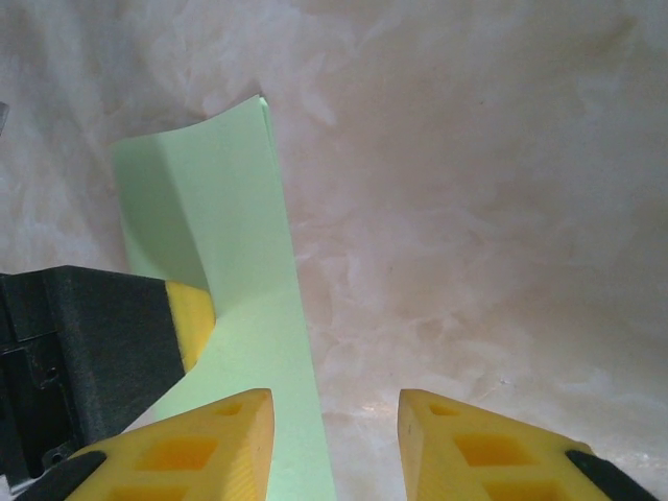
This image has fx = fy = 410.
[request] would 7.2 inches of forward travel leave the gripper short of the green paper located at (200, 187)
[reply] nope
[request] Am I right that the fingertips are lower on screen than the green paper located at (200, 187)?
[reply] yep
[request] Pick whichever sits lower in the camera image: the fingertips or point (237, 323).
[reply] the fingertips
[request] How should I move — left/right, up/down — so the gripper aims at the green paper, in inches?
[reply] 2.4 left, 0.7 up
